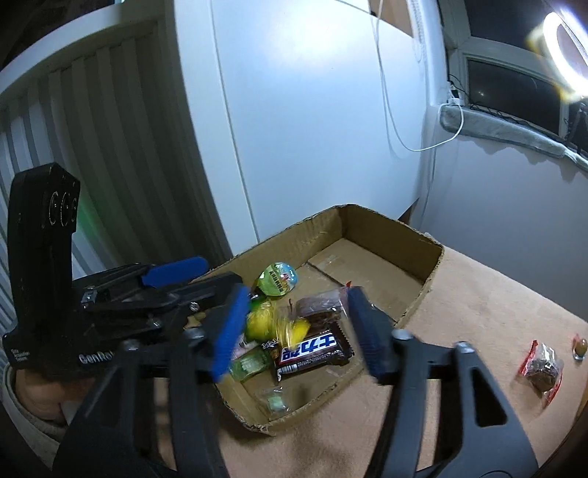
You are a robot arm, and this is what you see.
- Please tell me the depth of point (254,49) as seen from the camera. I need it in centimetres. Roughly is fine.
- 18 cm
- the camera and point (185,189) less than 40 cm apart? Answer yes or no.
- Yes
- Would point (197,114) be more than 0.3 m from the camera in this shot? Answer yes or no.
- No
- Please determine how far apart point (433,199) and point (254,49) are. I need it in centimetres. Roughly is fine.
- 71 cm
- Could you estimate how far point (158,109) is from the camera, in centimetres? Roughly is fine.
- 23 cm
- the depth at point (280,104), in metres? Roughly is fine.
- 0.23 m
